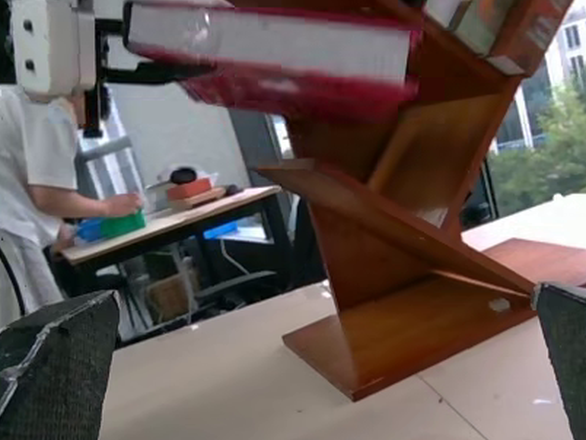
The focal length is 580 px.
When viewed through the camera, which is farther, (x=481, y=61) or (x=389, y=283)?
(x=389, y=283)

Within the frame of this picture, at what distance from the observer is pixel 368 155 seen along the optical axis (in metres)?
0.579

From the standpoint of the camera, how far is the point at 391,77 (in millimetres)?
319

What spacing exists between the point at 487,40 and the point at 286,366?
0.314m

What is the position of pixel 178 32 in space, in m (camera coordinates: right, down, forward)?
(-0.066, -0.108, 0.334)

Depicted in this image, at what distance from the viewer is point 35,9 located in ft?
1.011

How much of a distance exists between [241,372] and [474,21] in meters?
0.353

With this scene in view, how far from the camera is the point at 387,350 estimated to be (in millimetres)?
467

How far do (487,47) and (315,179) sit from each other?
0.156 m

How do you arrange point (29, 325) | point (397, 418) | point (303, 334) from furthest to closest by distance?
point (303, 334) → point (397, 418) → point (29, 325)

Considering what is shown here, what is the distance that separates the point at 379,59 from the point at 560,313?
0.808ft

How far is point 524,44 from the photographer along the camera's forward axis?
405mm

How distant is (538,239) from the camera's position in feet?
2.041

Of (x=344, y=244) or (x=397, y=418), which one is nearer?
(x=397, y=418)

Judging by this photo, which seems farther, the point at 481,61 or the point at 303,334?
the point at 303,334

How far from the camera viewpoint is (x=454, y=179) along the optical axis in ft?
1.477

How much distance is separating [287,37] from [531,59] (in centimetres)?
18.9

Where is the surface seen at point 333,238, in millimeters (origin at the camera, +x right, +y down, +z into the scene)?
(40, 18, 573)

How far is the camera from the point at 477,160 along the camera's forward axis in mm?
437

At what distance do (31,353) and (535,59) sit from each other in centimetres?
41.4

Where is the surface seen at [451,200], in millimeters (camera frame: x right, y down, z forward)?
(120, -15, 441)

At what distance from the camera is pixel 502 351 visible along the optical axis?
1.388ft

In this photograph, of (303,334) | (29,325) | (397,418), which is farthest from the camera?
(303,334)
